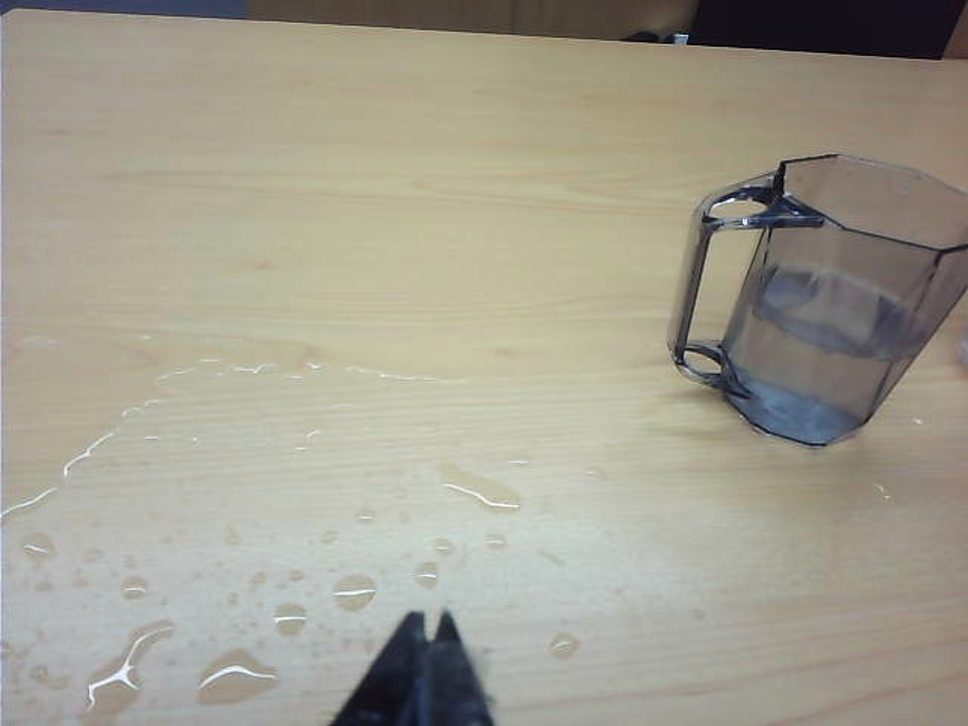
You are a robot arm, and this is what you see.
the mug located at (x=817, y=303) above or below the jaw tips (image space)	Above
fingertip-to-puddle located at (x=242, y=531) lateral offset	8.2 centimetres left
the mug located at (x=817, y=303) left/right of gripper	Right
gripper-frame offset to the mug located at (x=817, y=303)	12.8 centimetres right, 2.6 centimetres down, 17.5 centimetres forward
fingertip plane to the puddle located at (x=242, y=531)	12.0 centimetres
